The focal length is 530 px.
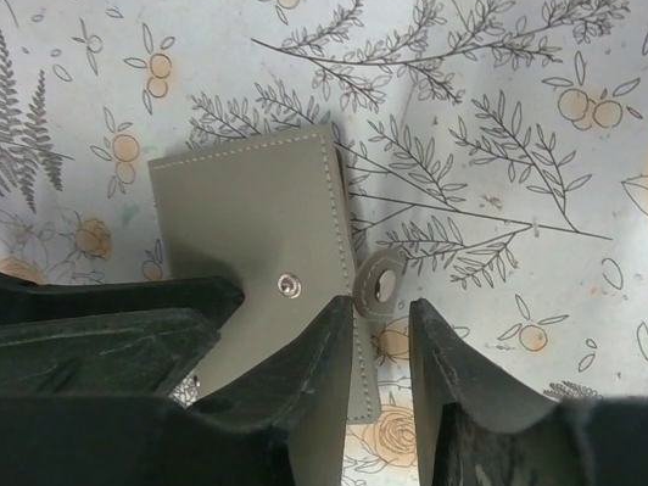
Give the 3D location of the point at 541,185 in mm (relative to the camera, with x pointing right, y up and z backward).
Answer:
(69, 18, -161)

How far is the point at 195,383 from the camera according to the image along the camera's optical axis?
218 millimetres

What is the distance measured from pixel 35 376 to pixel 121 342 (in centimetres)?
2.3

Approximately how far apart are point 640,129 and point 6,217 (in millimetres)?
261

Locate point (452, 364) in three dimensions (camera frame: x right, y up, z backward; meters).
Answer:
(0.023, -0.022, -0.091)

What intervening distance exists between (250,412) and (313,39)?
5.64 inches

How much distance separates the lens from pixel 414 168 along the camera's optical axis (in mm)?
176

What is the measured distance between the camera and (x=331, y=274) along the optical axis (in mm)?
182

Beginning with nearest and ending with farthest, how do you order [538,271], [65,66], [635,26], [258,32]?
[635,26]
[538,271]
[258,32]
[65,66]

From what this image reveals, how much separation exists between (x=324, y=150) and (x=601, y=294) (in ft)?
0.333

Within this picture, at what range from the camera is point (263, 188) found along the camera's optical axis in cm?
18.7

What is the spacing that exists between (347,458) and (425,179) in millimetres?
115

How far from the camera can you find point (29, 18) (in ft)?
0.745

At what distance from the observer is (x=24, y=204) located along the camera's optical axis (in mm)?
249

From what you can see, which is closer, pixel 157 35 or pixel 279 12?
pixel 279 12

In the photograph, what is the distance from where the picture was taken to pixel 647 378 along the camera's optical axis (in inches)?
6.27

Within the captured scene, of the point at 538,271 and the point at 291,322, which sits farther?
the point at 291,322

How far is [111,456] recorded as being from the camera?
1.29 inches

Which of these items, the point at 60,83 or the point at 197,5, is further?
the point at 60,83

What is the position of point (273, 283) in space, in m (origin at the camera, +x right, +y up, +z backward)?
(-0.017, -0.014, -0.192)

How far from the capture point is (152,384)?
0.486ft

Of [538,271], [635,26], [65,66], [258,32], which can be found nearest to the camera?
[635,26]

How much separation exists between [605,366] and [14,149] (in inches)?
10.02
